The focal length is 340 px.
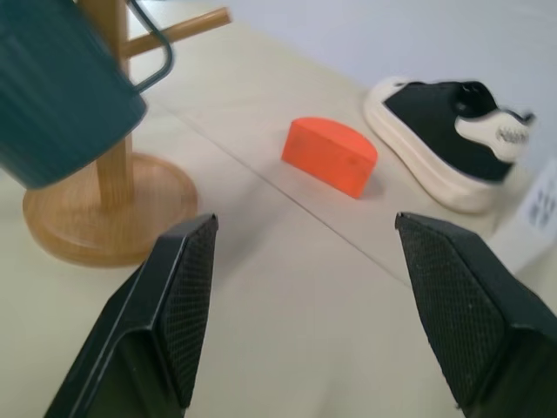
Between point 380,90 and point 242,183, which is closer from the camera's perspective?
point 242,183

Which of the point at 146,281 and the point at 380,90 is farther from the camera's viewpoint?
the point at 380,90

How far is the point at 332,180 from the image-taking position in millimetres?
367

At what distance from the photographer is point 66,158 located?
0.152 m

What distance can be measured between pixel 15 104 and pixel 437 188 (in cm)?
38.7

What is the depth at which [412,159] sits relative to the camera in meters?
0.423

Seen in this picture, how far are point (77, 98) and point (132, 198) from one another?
0.439ft

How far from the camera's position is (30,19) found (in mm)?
129

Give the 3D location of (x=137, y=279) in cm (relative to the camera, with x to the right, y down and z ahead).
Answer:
(-2.6, 1.3, 6.5)

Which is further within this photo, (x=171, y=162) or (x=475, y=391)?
(x=171, y=162)

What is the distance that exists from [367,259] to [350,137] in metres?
0.135

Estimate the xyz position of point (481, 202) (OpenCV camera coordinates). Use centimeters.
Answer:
(22.8, -0.7, 37.5)

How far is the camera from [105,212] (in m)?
0.263

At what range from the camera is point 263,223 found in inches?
12.15

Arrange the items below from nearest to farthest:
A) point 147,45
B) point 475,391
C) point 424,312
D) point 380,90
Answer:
point 475,391 < point 424,312 < point 147,45 < point 380,90

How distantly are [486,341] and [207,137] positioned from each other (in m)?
0.377

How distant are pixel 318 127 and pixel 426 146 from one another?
5.61 inches

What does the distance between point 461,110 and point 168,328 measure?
412 millimetres

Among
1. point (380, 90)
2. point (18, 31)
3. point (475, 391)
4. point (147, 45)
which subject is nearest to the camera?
point (475, 391)

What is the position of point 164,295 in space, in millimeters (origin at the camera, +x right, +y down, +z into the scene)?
(-20, 15, 61)

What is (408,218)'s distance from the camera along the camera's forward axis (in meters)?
0.096

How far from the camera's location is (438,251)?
77mm

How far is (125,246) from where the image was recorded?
0.795 ft
